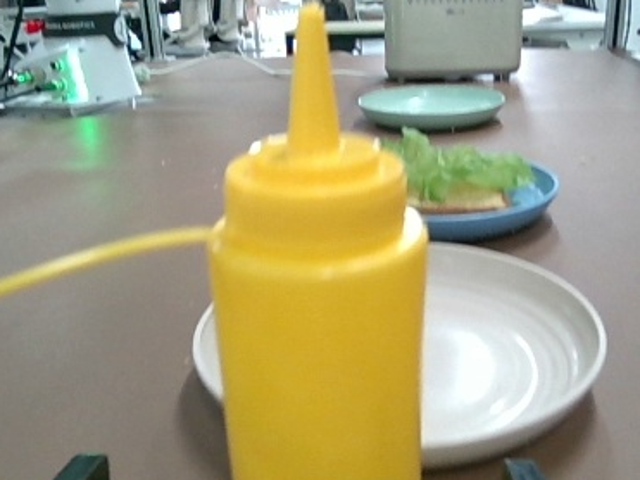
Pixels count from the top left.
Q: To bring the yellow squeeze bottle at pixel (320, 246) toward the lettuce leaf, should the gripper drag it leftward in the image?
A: No
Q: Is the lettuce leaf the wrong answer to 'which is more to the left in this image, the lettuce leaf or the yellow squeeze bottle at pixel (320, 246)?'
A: Yes
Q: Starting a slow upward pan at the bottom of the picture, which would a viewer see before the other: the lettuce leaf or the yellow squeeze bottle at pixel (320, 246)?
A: The yellow squeeze bottle
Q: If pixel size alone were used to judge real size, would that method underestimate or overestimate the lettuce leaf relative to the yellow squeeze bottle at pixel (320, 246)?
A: Underestimate
